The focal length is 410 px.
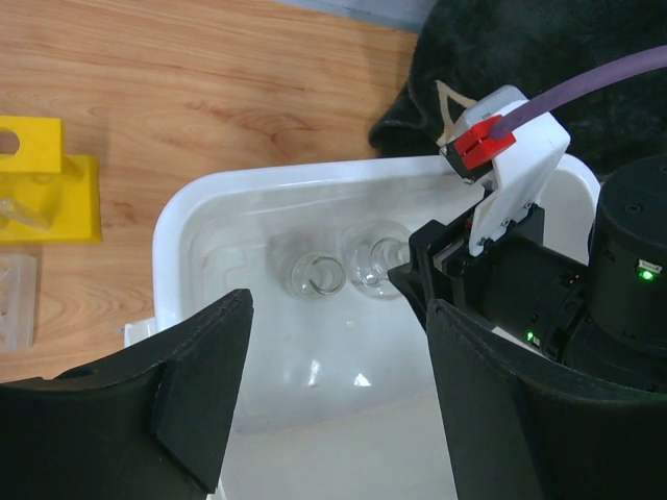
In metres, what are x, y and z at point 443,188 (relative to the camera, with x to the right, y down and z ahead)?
(0.079, -0.050, 0.311)

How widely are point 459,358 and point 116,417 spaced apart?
0.267ft

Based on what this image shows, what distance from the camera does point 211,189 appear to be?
222 mm

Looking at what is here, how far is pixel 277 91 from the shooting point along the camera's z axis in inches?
16.87

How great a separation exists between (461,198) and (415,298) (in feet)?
0.338

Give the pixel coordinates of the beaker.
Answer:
[318,276]

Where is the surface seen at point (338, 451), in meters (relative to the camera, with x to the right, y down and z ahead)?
(-0.002, 0.201, 0.410)

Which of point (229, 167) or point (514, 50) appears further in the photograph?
point (229, 167)

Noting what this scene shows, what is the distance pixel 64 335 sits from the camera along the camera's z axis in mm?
345

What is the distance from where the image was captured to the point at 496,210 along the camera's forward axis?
0.684 feet

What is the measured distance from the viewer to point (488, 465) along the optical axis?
88mm

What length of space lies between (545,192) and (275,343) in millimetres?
282

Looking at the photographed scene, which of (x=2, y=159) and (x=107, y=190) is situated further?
(x=107, y=190)

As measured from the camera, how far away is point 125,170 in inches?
14.70

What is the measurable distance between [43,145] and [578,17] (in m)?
0.395

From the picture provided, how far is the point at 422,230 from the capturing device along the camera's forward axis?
23.9 centimetres

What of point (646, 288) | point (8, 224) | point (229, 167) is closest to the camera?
point (646, 288)

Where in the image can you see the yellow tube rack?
(42, 177)

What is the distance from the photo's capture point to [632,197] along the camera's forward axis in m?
0.146
